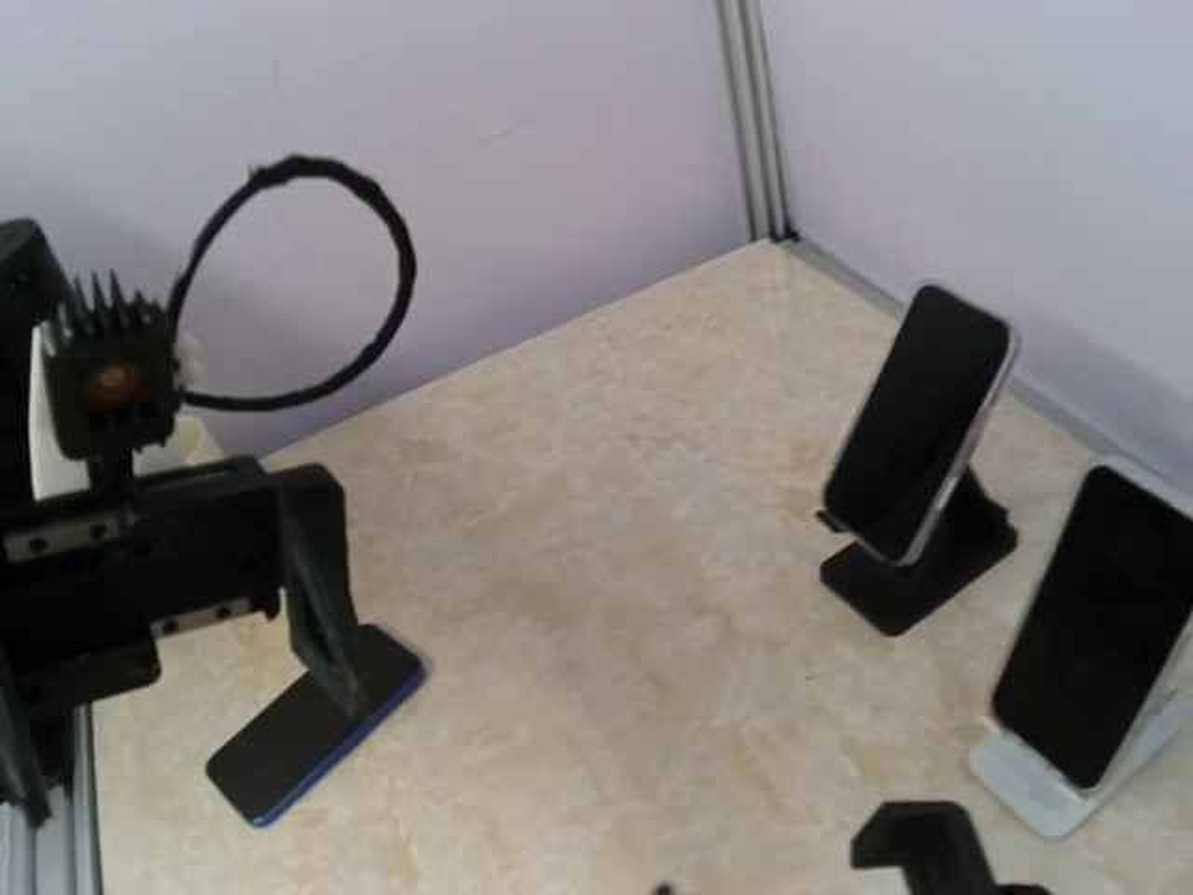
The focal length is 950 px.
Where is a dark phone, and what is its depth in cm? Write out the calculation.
Pixel: (301, 737)
Endpoints: (228, 801), (402, 646)
Size in the image = sqrt((402 - 228)^2 + (801 - 646)^2) = 233 px
True size: about 14.6 cm
Distance from the camera = focal length * true size / size in the image = 950 * 14.6 / 233 = 59.5 cm
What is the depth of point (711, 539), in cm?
63.2
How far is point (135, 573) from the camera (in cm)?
28.9
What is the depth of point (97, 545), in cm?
28.8
